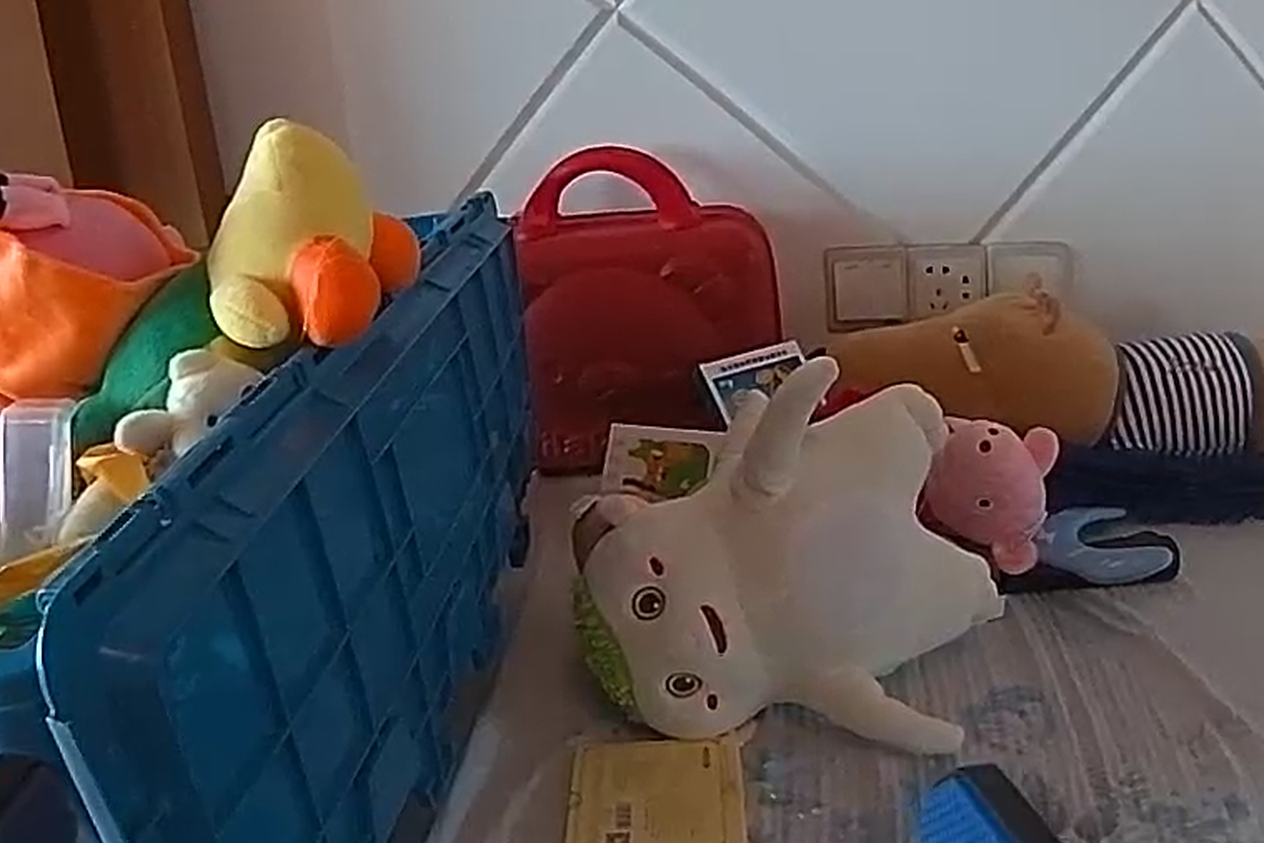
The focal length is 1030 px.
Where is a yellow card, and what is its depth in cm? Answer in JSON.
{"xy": [653, 807], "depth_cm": 56.4}
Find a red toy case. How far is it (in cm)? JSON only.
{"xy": [648, 320], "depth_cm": 88.4}
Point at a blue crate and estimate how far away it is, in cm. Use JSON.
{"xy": [310, 695], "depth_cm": 37.1}
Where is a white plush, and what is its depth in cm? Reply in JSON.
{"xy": [801, 587], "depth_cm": 56.6}
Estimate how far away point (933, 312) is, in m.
0.963
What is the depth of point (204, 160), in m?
1.006
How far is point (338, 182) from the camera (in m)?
0.453
